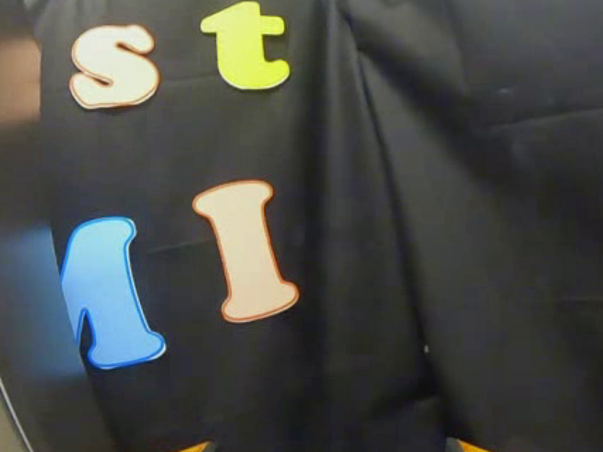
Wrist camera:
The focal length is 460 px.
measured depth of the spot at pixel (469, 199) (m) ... 0.80
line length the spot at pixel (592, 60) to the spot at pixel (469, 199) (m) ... 0.38
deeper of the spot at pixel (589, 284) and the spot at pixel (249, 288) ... spot at pixel (249, 288)
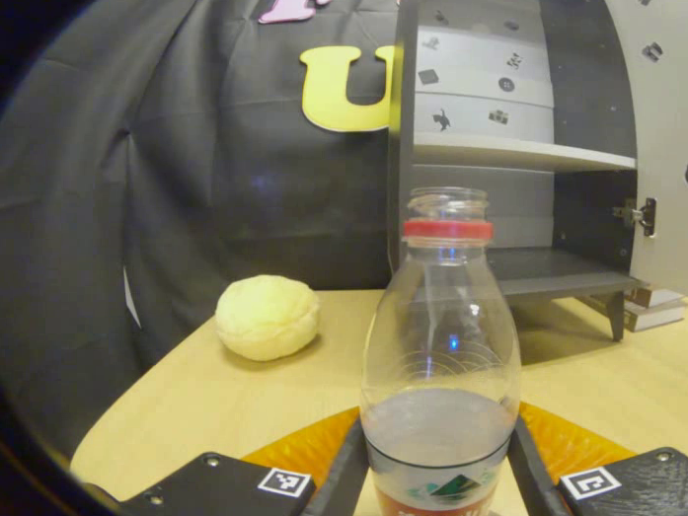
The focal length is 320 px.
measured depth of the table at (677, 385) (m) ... 0.21
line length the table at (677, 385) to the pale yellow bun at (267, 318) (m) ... 0.58
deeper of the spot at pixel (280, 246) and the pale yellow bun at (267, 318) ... spot at pixel (280, 246)
